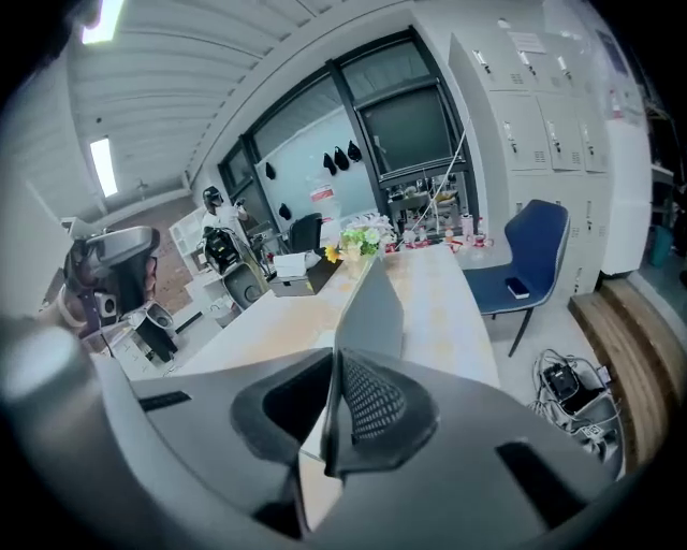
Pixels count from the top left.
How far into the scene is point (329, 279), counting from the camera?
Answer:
58.5 centimeters
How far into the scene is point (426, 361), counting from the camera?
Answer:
20.6 centimeters
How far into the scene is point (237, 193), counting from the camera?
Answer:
257.4 centimeters
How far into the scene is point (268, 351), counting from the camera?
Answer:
34.0 centimeters
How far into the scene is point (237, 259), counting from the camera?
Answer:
137.4 centimeters
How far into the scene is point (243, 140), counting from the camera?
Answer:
191.5 centimeters
